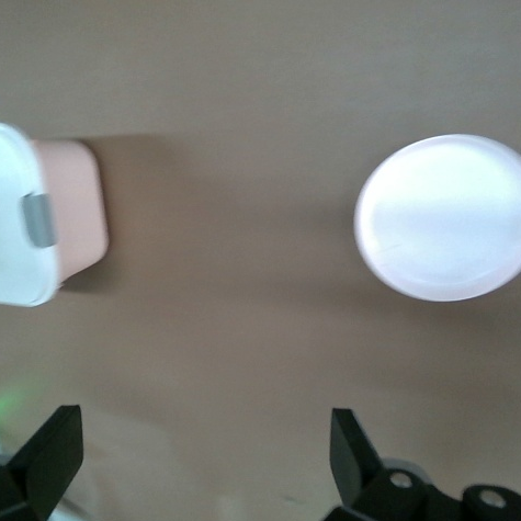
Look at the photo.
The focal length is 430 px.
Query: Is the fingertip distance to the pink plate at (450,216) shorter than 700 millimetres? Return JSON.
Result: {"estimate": true}
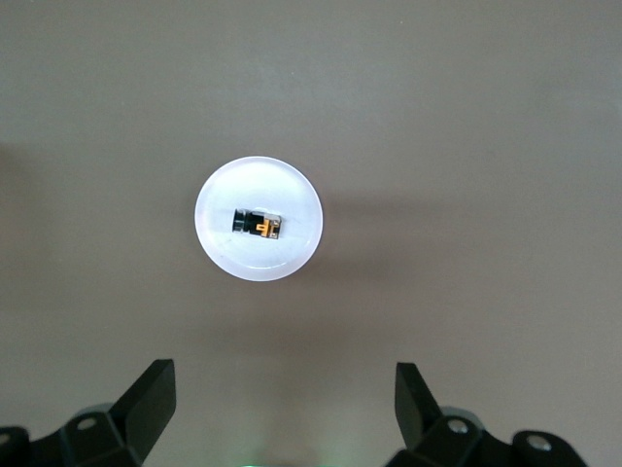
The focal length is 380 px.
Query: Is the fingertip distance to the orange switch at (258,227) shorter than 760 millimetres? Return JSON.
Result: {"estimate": true}
